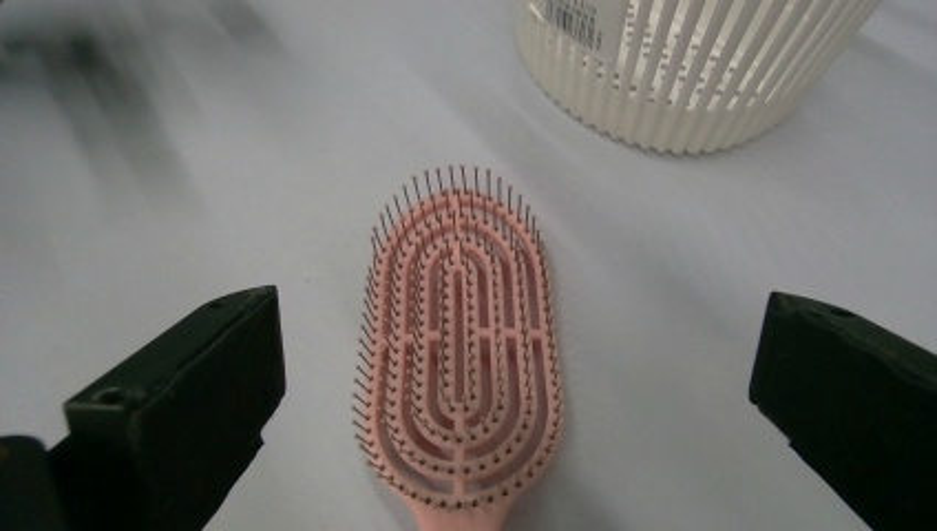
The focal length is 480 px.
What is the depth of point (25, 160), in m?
0.256
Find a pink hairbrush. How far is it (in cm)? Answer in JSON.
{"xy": [460, 390], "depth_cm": 16.8}
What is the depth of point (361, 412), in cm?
17.8
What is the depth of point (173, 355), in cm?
6.5
